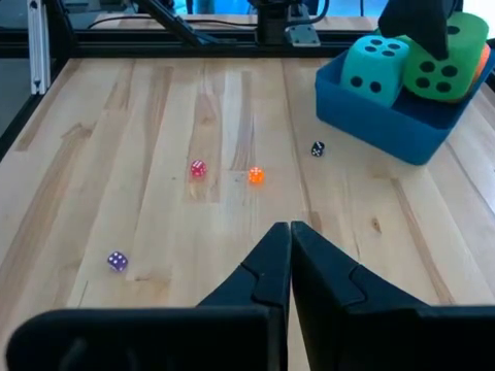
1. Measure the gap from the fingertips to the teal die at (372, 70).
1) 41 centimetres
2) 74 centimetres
1
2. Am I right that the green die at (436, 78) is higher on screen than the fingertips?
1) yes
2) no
1
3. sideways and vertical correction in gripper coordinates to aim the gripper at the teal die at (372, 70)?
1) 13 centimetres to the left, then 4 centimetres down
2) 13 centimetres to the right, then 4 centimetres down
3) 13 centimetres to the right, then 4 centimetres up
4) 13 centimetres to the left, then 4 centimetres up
3
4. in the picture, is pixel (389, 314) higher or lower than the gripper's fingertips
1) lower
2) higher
1
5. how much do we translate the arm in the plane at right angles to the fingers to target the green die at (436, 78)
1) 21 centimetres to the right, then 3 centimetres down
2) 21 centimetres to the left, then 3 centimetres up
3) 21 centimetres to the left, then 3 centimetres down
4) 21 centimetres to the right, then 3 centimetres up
4
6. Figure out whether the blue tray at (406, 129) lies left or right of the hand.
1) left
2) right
2
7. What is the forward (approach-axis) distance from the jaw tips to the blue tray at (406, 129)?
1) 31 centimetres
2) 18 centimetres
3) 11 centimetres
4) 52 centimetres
1
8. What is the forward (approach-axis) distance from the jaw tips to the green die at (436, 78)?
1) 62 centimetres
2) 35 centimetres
2
